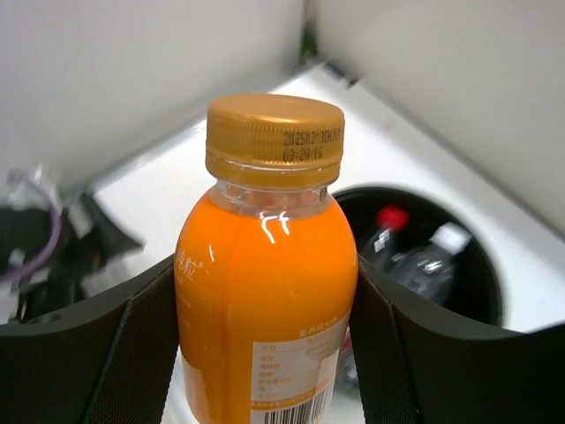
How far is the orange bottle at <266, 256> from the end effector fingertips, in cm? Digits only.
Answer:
5.3
